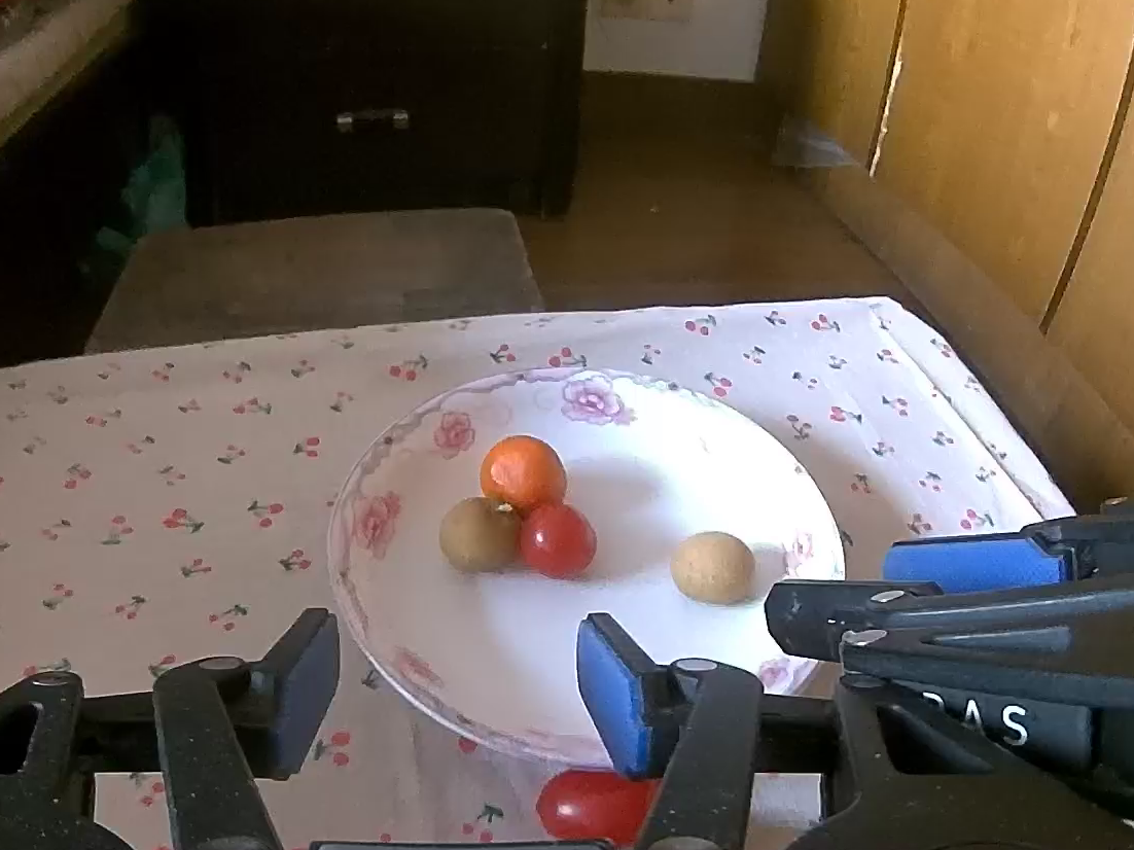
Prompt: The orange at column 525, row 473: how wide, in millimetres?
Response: I'd estimate 32 mm.

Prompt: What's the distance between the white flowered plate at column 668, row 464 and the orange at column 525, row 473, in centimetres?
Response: Somewhere around 7.4 cm.

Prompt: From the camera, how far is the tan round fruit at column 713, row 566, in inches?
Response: Roughly 10.3 in.

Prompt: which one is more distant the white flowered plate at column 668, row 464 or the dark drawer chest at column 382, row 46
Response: The dark drawer chest lies farther out.

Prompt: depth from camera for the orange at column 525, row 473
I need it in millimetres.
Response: Estimated at 288 mm.

